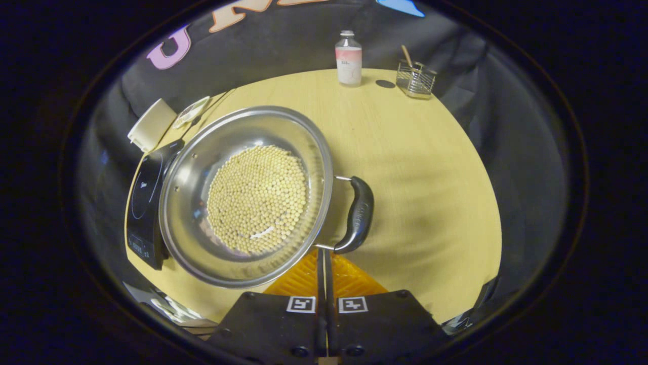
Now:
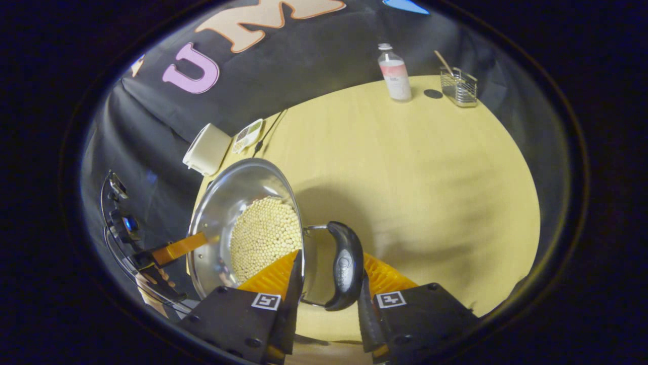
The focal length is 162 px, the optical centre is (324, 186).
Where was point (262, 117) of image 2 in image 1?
[211, 95]
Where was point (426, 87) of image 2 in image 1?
[380, 78]
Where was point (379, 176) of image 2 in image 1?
hidden
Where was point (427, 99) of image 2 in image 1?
[377, 87]
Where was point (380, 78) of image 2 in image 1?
[335, 63]
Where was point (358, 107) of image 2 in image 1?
[303, 89]
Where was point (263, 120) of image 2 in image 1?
[210, 98]
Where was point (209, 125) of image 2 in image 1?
[160, 101]
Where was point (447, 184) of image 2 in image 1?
[383, 164]
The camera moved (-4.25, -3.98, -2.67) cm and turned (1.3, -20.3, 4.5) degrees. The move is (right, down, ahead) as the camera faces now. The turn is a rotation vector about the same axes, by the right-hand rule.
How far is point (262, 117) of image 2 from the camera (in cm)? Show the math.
In image 1: (211, 95)
Lens distortion: too large to triangulate
Estimated depth ~ 60.1 cm
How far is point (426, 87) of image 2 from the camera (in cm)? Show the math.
In image 1: (380, 78)
Lens distortion: too large to triangulate
Estimated depth ~ 32.6 cm
